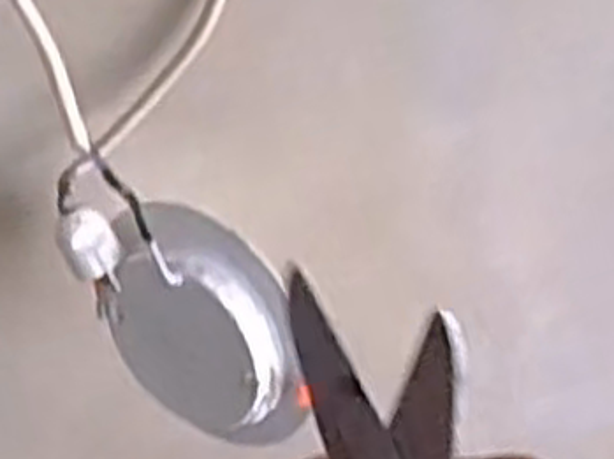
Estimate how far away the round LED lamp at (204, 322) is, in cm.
78.7
